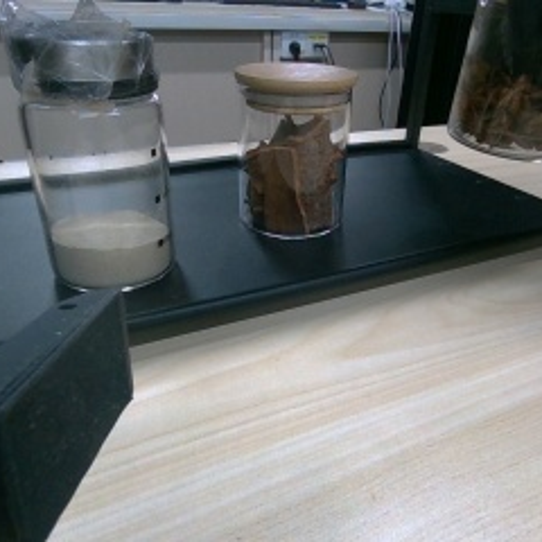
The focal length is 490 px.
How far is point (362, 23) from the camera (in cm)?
163.5
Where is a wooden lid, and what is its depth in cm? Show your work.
Location: (276, 77)
Edge pixels: (235, 79), (355, 79)
Size in the image = 355 − 235 = 120 px
True size ≈ 6.2 cm
Distance from the camera = focal length × true size ÷ size in the image = 490 × 6.2 ÷ 120 = 25.3 cm
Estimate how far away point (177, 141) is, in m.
1.634
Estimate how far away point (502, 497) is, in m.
0.152
